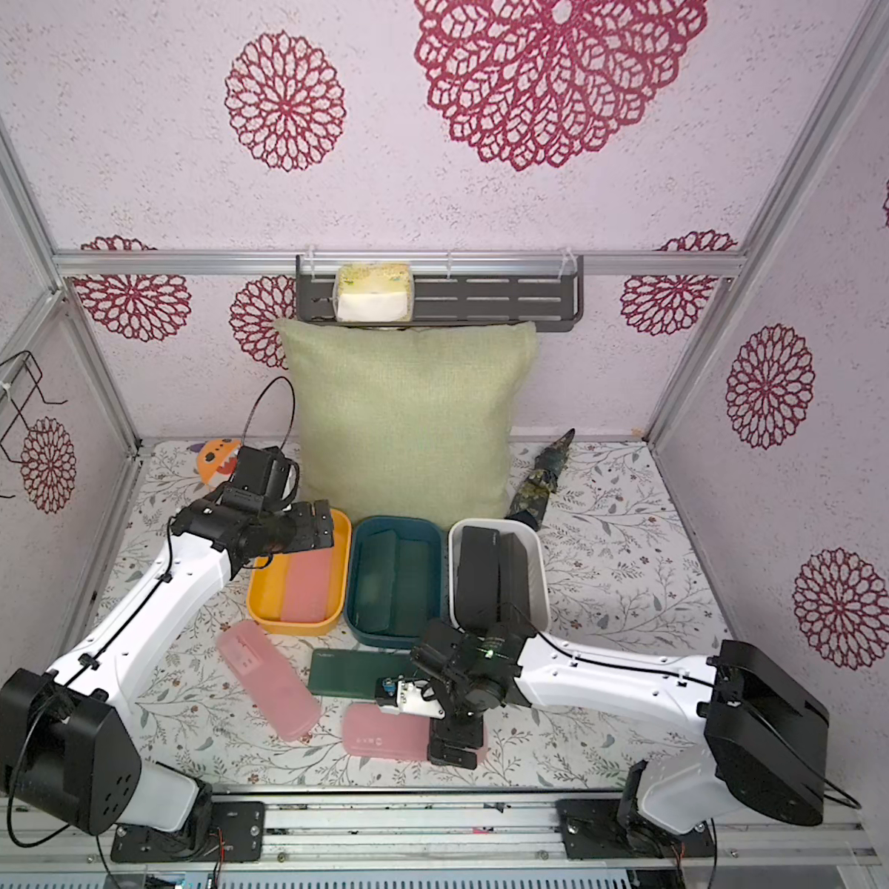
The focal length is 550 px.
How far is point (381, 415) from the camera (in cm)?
90.9
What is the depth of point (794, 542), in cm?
88.8
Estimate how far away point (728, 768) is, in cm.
45.4
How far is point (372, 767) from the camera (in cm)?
81.2
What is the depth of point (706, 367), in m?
1.097
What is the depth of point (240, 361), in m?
1.125
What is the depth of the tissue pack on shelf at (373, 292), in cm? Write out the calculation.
Physical span ≈ 10.8 cm
Endpoints: (373, 261), (373, 324)
Span in the image = 324 - 261 = 63 px
Depth = focal length × physical span / span in the image = 550 × 10.8 / 63 = 94.3 cm
